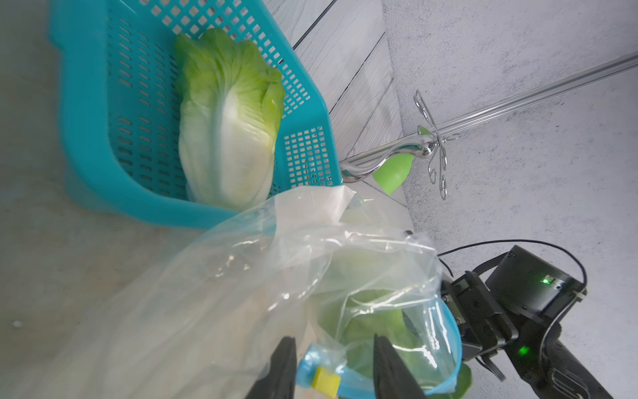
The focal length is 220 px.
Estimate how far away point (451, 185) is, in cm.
72.7
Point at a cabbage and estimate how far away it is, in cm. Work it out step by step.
Location: (229, 86)
Endpoints: (180, 121), (280, 117)
Span in pixels = √((280 − 180)² + (121 − 117)²) = 100 px
Real span ≈ 9.2 cm
Distance from the camera = focal length × real span / span in pixels = 220 × 9.2 / 100 = 20.2 cm
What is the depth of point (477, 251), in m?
0.67
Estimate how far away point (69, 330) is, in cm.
13.2
